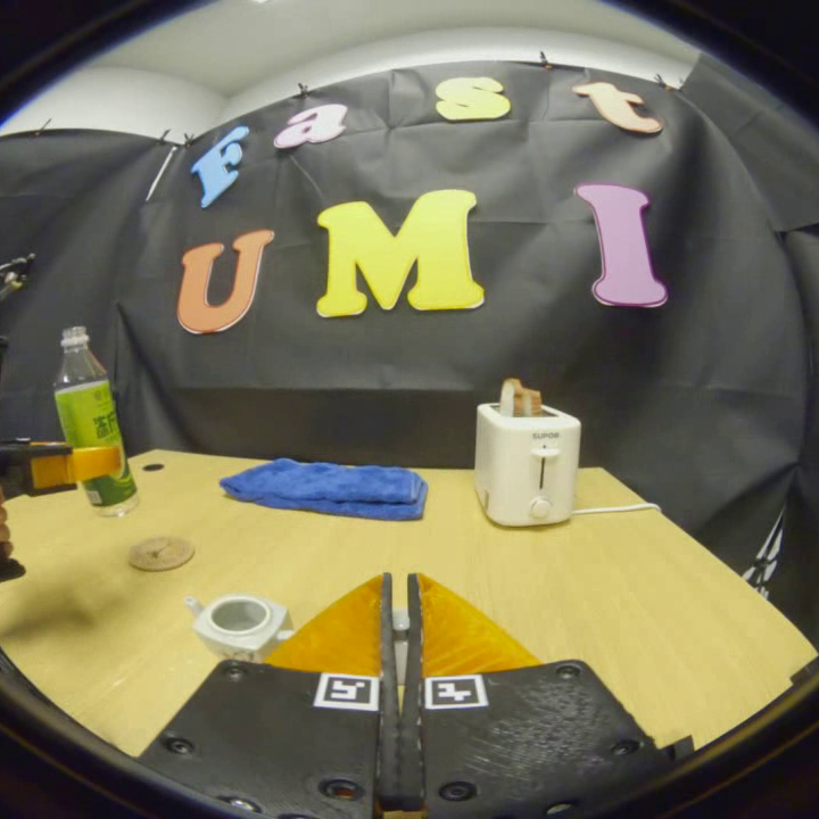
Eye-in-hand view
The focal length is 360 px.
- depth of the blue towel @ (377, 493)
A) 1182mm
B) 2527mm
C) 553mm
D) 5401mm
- C)
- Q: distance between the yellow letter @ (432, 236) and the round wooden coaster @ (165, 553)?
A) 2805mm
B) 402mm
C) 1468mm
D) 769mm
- D)
